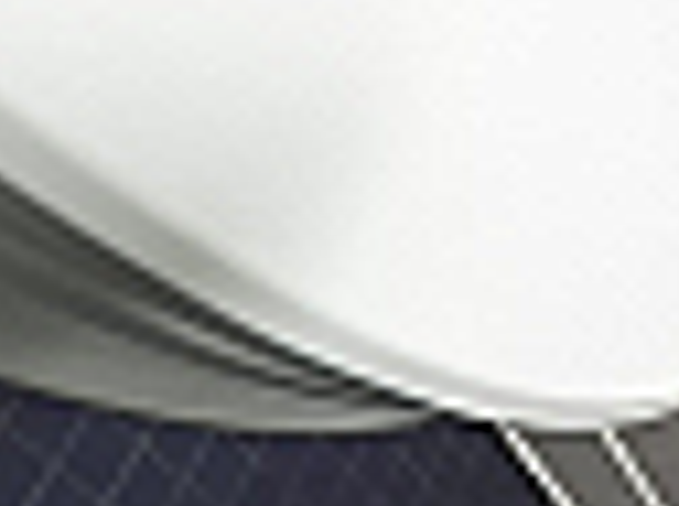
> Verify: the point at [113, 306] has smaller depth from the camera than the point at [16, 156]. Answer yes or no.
No
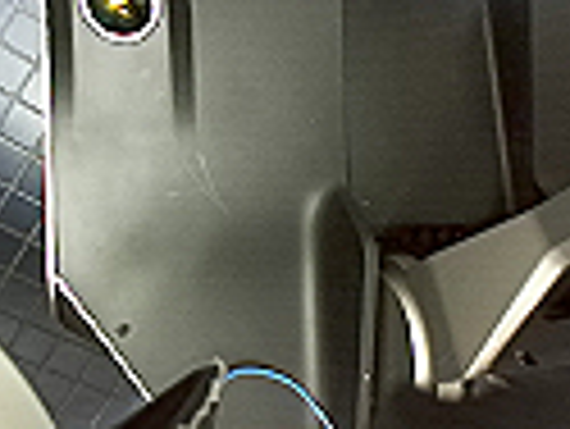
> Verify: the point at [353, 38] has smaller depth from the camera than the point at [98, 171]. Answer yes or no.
No
